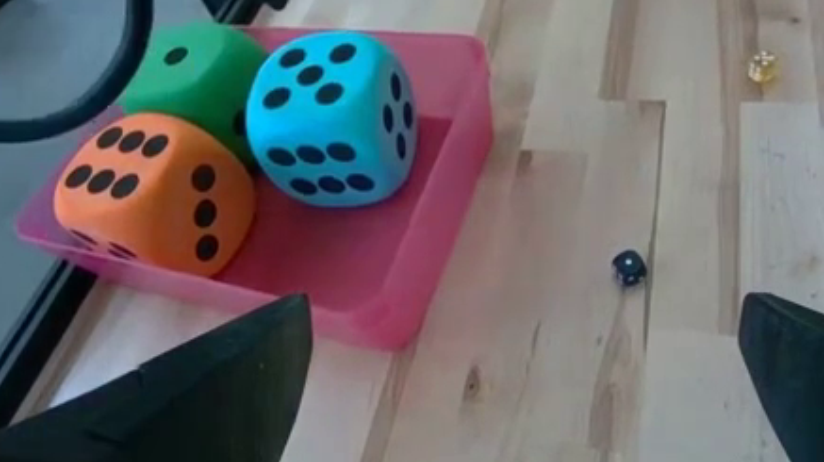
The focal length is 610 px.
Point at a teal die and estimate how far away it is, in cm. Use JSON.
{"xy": [332, 115], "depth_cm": 33.1}
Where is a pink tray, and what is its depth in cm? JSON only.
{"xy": [359, 257], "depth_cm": 37.3}
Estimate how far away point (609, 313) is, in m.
0.318
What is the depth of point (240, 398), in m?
0.080
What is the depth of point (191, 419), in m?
0.069
